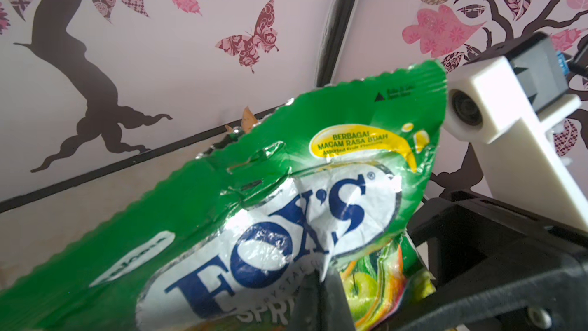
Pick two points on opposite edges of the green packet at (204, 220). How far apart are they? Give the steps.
True size ~ 4.9 cm
Opposite edges: (176, 171), (254, 306)
Size in pixels = sqrt((254 - 176)**2 + (306 - 171)**2) = 156 px
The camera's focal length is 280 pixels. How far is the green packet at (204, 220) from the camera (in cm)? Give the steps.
Depth = focal length * true size / size in pixels = 280 * 4.9 / 156 = 8.8 cm
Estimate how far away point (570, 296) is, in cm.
9.8
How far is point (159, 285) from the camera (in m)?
0.08
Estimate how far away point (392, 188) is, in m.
0.09
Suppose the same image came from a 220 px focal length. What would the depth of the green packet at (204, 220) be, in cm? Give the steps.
Depth = focal length * true size / size in pixels = 220 * 4.9 / 156 = 6.9 cm
